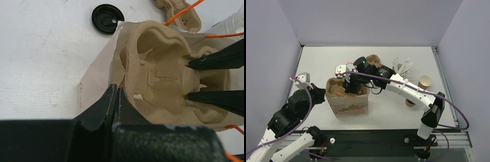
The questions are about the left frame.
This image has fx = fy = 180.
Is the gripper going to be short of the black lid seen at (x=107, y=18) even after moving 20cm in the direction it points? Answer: yes
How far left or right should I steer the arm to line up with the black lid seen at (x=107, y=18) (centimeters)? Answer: left by 4.4cm
